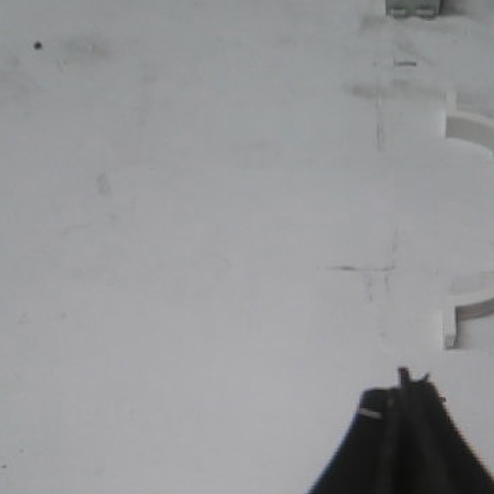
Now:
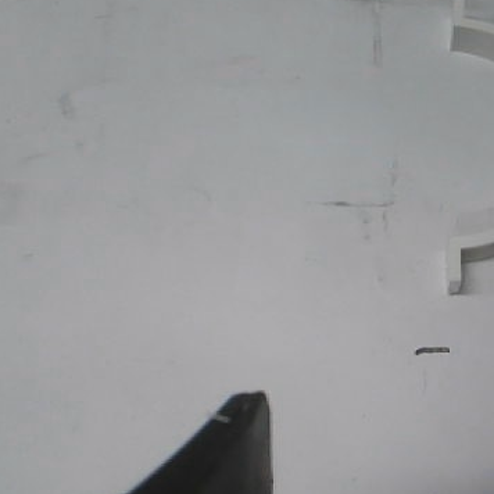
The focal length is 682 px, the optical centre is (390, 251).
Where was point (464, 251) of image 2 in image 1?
[458, 309]
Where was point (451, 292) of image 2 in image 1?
[447, 346]
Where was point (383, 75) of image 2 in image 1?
[385, 158]
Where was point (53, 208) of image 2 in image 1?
[88, 273]
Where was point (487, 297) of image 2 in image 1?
[480, 352]
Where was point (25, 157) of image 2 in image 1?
[65, 228]
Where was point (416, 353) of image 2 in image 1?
hidden
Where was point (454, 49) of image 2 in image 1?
[448, 136]
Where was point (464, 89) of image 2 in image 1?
[457, 169]
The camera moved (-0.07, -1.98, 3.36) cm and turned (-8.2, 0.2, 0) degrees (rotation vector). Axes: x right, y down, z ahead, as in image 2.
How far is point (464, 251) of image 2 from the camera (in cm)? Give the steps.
Same point in image 1: (458, 309)
Lens distortion: small
Corrected for the turn = (458, 309) rotated by (8.2, -0.2, 0) degrees = (455, 211)
Shift in y = 211 - 251 = -40 px
Pixels from centre = 211 - 251 = -40 px
Depth = (focal length * move down - pixels from centre * move ahead) / shift = (682 * (-1.98) - (-40) * 3.36) / (-40) = (-1350.36 - (-134.4)) / (-40) = -1215.96 / (-40) = 30.4 cm
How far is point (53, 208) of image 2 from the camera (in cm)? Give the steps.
Same point in image 1: (88, 273)
Lens distortion: small
Corrected for the turn = (88, 273) rotated by (8.2, -0.2, 0) degrees = (83, 175)
Shift in y = 175 - 208 = -33 px
Pixels from centre = 175 - 251 = -76 px
Depth = (focal length * move down - pixels from centre * move ahead) / shift = (682 * (-1.98) - (-76) * 3.36) / (-33) = (-1350.36 - (-255.36)) / (-33) = -1095 / (-33) = 33.2 cm
